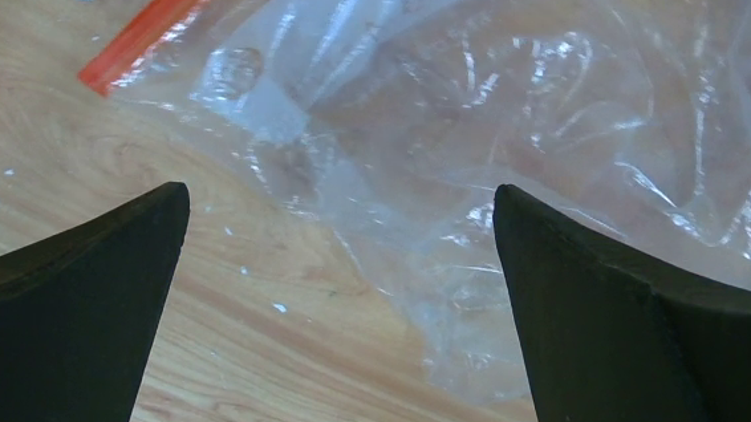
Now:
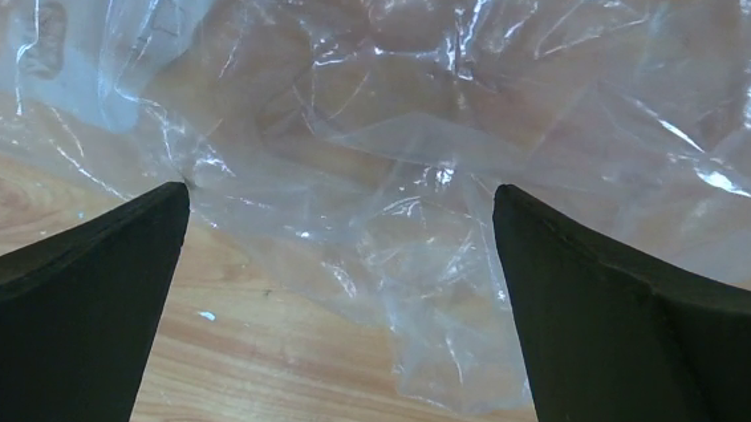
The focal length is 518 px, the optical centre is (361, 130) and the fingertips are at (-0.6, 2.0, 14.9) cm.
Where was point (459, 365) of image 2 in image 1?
[473, 366]
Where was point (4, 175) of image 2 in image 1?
[160, 168]
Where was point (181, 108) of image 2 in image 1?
[317, 135]
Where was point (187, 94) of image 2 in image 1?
[324, 126]
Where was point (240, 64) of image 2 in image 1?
[368, 112]
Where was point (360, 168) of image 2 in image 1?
[439, 200]
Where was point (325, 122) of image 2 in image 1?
[420, 163]
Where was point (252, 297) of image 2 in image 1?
[320, 296]
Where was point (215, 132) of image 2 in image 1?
[339, 156]
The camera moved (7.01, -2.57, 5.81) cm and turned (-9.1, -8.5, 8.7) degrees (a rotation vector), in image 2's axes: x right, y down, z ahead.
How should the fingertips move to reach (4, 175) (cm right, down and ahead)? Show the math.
In image 1: (160, 168)
Lens distortion: small
Corrected for the turn = (160, 168) rotated by (9.1, 8.5, -8.7) degrees = (246, 109)
Shift in x = 246 - 4 = 242 px
Pixels from centre = 246 - 361 = -115 px
Depth = (focal length * move right - pixels from centre * move ahead) / shift = (518 * 7.01 - (-115) * 5.81) / 242 = (3631.18 - (-668.15)) / 242 = 4299.33 / 242 = 17.8 cm
Right of the camera = (x - centre x) * depth / focal length = (4 - 361) * 17.8 / 518 = -12.3 cm
Down from the camera = (y - centre y) * depth / focal length = (175 - 130) * 17.8 / 518 = 1.5 cm
Offset = (right, down, depth) - fingertips = (-12.3, 1.5, 17.8) - (-0.6, 2.0, 14.9) = (-11.7, -0.5, 2.9) cm
Between the fingers? no
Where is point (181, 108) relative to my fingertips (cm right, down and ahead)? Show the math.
In image 1: (317, 135)
Lens distortion: small
Corrected for the turn = (317, 135) rotated by (9.1, 8.5, -8.7) degrees = (389, 53)
Shift in x = 389 - 181 = 208 px
Pixels from centre = 389 - 361 = 28 px
Depth = (focal length * move right - pixels from centre * move ahead) / shift = (518 * 7.01 - 28 * 5.81) / 208 = (3631.18 - 162.68) / 208 = 3468.5 / 208 = 16.7 cm
Right of the camera = (x - centre x) * depth / focal length = (181 - 361) * 16.7 / 518 = -5.8 cm
Down from the camera = (y - centre y) * depth / focal length = (108 - 130) * 16.7 / 518 = -0.7 cm
Offset = (right, down, depth) - fingertips = (-5.8, -0.7, 16.7) - (-0.6, 2.0, 14.9) = (-5.2, -2.7, 1.8) cm
Between the fingers? no
